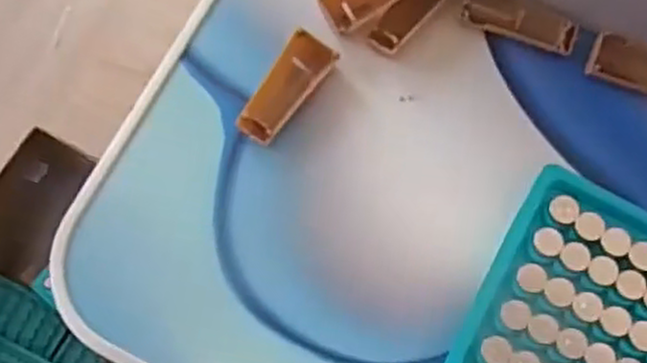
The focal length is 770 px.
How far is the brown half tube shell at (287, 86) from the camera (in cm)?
32.0
